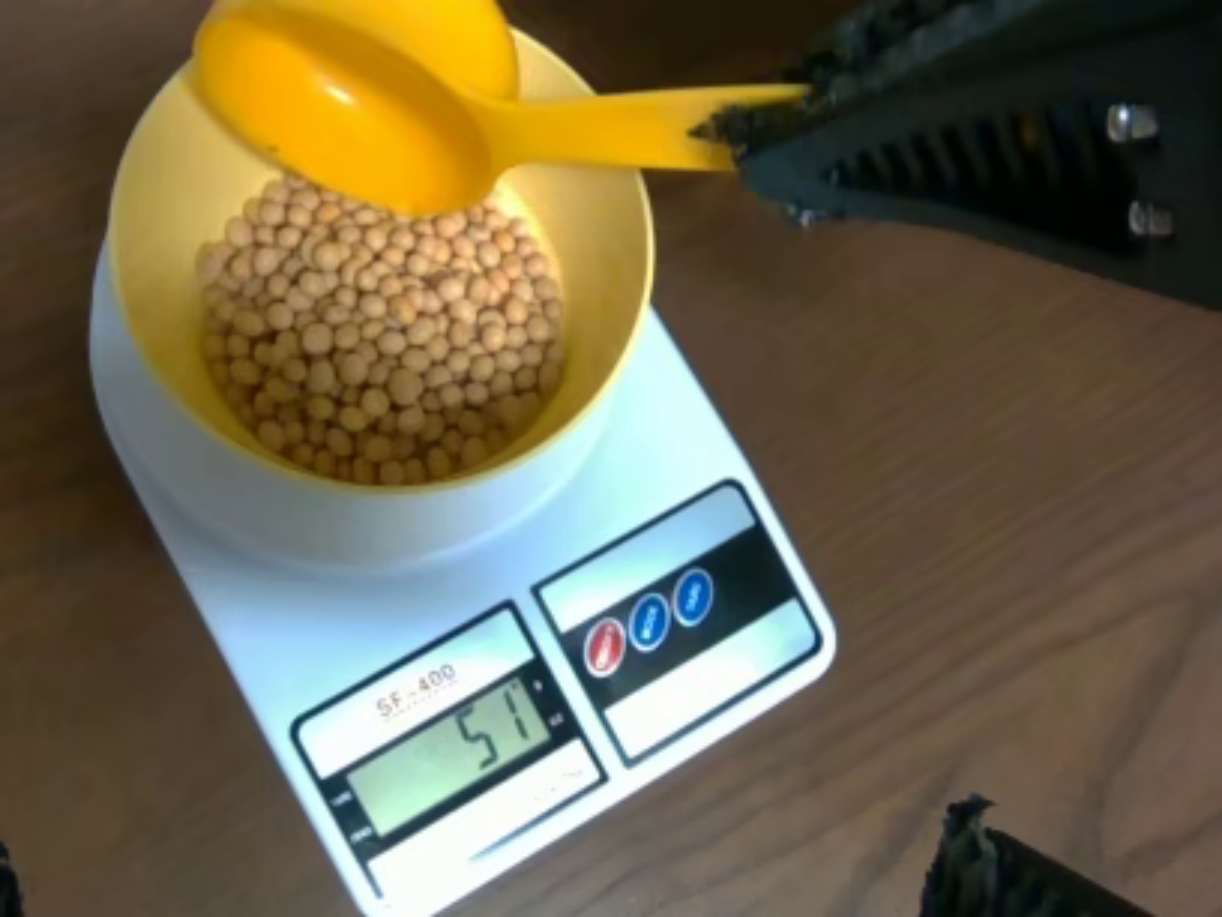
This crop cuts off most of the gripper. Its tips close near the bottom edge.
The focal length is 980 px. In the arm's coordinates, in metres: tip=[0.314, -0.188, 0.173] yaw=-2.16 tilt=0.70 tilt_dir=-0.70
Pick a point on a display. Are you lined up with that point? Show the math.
Display: pixel (453, 747)
Where the gripper would land, going straight down: (408, 819)
Offset right in the picture ≈ 0.012 m
Offset up in the picture ≈ 0.018 m
Picture right, in the arm's axes = (cos(yaw), sin(yaw)) = (cos(-2.16), sin(-2.16)) = (-0.556, -0.831)
Picture up, in the arm's axes = (-sin(yaw), cos(yaw)) = (0.831, -0.556)
Move = offset right × picture right + offset up × picture up = 0.012 × (-0.556, -0.831) + 0.018 × (0.831, -0.556) = (0.008, -0.020) m
Goal = tip + move = (0.314, -0.188) + (0.008, -0.020) = (0.322, -0.208) m
Length of the move = √(0.008² + (-0.020)²) = 0.022 m
Lined up (within 0.02 m)? 0.022 ≥ 0.02, so no
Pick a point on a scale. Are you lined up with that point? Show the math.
Scale: pixel (229, 612)
Where the gripper would land, going straight down: (408, 819)
Offset right in the picture ≈ -0.047 m
Offset up in the picture ≈ 0.050 m
Picture right, in the arm's axes = (cos(yaw), sin(yaw)) = (cos(-2.16), sin(-2.16)) = (-0.556, -0.831)
Picture up, in the arm's axes = (-sin(yaw), cos(yaw)) = (0.831, -0.556)
Move = offset right × picture right + offset up × picture up = -0.047 × (-0.556, -0.831) + 0.050 × (0.831, -0.556) = (0.068, 0.011) m
Goal = tip + move = (0.314, -0.188) + (0.068, 0.011) = (0.382, -0.177) m
Length of the move = √(0.068² + 0.011²) = 0.069 m
Lined up (within 0.02 m)? 0.069 ≥ 0.02, so no
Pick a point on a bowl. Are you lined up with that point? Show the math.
Bowl: pixel (615, 286)
Where the gripper would land, going straight down: (408, 819)
Offset right in the picture ≈ 0.044 m
Offset up in the picture ≈ 0.123 m
Picture right, in the arm's axes = (cos(yaw), sin(yaw)) = (cos(-2.16), sin(-2.16)) = (-0.556, -0.831)
Picture up, in the arm's axes = (-sin(yaw), cos(yaw)) = (0.831, -0.556)
Move = offset right × picture right + offset up × picture up = 0.044 × (-0.556, -0.831) + 0.123 × (0.831, -0.556) = (0.078, -0.105) m
Goal = tip + move = (0.314, -0.188) + (0.078, -0.105) = (0.392, -0.293) m
Length of the move = √(0.078² + (-0.105)²) = 0.131 m
Lined up (within 0.02 m)? 0.131 ≥ 0.02, so no
